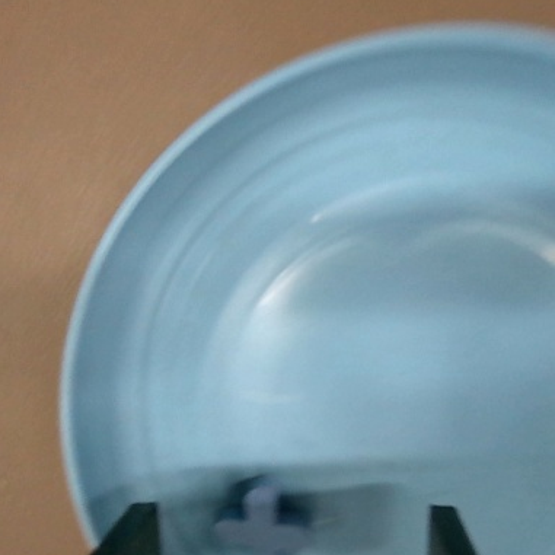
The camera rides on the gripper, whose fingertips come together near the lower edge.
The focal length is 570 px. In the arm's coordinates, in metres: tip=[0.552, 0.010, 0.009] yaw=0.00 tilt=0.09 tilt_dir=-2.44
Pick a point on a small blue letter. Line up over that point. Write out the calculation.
Small blue letter: at (265, 513)
Going straight down, the gripper lands at: (294, 537)
Gap right in the image ~ -0.008 m
Gap up in the image ~ 0.008 m
Image right, in the arm's axes = (cos(yaw), sin(yaw)) = (cos(0.00), sin(0.00)) = (1.000, 0.000)
Image up, in the arm's axes = (-sin(yaw), cos(yaw)) = (0.000, 1.000)
Move = gap right * image right + gap up * image up = -0.008 * (1.000, 0.000) + 0.008 * (0.000, 1.000) = (-0.008, 0.008) m
Goal = tip + move = (0.552, 0.010) + (-0.008, 0.008) = (0.544, 0.018) m
Length of the move = sqrt((-0.008)**2 + 0.008**2) = 0.011 m
Lined up before the move (within 0.02 m)? 0.011 < 0.02, so yes
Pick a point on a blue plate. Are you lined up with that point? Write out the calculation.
Blue plate: at (442, 239)
Going straight down, the gripper lands at: (294, 537)
Gap right in the image ~ 0.043 m
Gap up in the image ~ 0.088 m
Image right, in the arm's axes = (cos(yaw), sin(yaw)) = (cos(0.00), sin(0.00)) = (1.000, 0.000)
Image up, in the arm's axes = (-sin(yaw), cos(yaw)) = (0.000, 1.000)
Move = gap right * image right + gap up * image up = 0.043 * (1.000, 0.000) + 0.088 * (0.000, 1.000) = (0.043, 0.088) m
Goal = tip + move = (0.552, 0.010) + (0.043, 0.088) = (0.595, 0.098) m
Length of the move = sqrt(0.043**2 + 0.088**2) = 0.098 m
Lined up (within 0.02 m)? 0.098 >= 0.02, so no
